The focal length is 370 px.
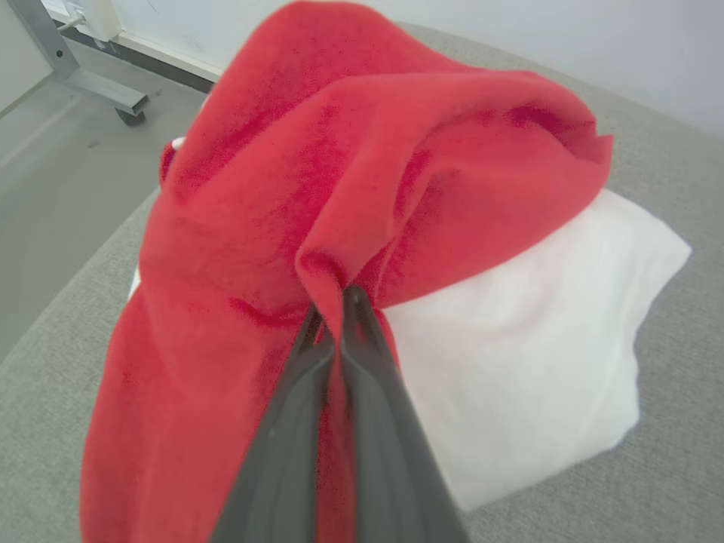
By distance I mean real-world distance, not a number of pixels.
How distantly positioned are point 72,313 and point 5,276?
1.697ft

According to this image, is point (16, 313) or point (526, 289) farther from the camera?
point (16, 313)

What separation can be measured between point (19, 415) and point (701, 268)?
0.35m

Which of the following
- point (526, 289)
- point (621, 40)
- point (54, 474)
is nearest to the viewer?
point (526, 289)

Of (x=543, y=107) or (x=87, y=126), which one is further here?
(x=87, y=126)

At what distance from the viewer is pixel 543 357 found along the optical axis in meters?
0.09

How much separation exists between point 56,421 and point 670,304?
298mm

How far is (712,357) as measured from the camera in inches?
6.98

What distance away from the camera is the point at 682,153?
256 millimetres

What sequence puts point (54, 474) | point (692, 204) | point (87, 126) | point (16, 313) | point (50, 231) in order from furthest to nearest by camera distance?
point (87, 126), point (50, 231), point (16, 313), point (692, 204), point (54, 474)

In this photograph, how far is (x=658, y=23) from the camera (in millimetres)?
355

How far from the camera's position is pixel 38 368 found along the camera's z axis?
15.5 centimetres

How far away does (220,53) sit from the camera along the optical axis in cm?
59.4

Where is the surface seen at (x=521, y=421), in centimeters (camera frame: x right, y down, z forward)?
(3.9, 3.6, 8.9)

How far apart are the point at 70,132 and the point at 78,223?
221 millimetres

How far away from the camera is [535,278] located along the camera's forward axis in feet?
0.37

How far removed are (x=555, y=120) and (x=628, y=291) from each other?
72 mm

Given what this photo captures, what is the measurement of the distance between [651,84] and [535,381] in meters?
0.46

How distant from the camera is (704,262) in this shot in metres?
0.20

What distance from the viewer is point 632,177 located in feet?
0.76

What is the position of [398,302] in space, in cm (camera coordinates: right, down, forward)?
(1.1, 0.9, 10.9)

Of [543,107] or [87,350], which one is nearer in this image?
[543,107]

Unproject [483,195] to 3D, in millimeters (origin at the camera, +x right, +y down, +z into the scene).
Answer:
(37, -23, 116)
